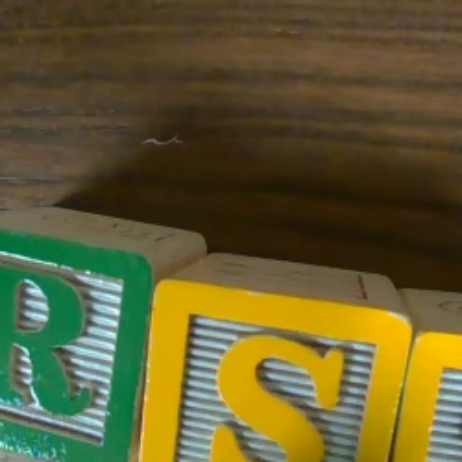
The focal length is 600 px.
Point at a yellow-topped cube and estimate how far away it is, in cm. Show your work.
Pixel: (281, 335)
Opposite edges: (148, 372), (394, 415)
Size in pixels = √((394 − 148)² + (415 − 372)²) = 250 px
Actual size ≈ 3.0 cm
Distance = focal length × actual size / size in pixels = 600 × 3.0 / 250 = 7.2 cm
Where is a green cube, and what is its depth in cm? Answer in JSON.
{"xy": [43, 279], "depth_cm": 7.6}
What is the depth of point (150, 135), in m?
0.100
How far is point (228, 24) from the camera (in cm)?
9.3
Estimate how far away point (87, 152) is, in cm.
10.2
